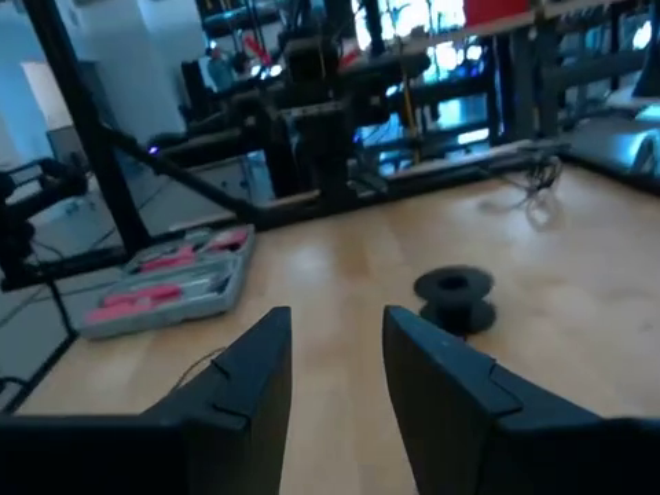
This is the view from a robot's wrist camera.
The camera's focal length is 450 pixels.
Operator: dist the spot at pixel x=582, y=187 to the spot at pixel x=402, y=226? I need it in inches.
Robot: around 9.6 inches
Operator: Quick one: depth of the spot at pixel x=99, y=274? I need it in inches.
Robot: around 30.0 inches
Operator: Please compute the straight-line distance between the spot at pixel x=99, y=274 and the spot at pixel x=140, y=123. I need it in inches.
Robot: around 155.1 inches
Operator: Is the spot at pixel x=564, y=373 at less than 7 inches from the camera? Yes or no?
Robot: no
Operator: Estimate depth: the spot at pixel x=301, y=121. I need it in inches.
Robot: around 22.6 inches
